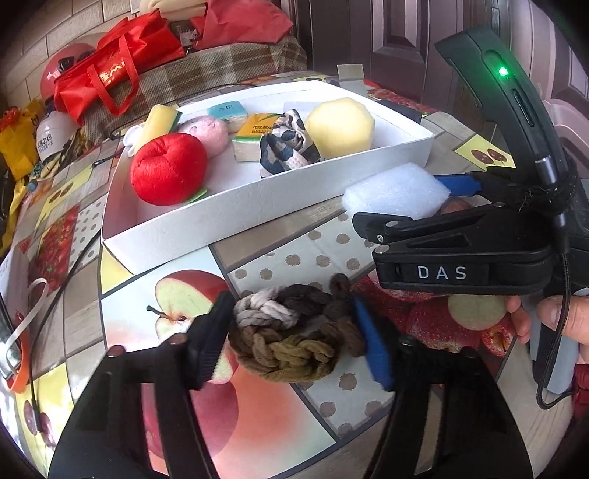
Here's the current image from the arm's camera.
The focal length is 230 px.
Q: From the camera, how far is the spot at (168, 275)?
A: Approximately 13.9cm
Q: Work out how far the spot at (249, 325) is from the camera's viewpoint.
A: Approximately 10.1cm
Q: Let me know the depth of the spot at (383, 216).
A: Approximately 12.7cm
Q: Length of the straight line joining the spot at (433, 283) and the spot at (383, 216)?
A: Approximately 5.5cm
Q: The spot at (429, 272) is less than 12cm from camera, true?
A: Yep
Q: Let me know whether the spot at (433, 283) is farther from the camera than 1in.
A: Yep
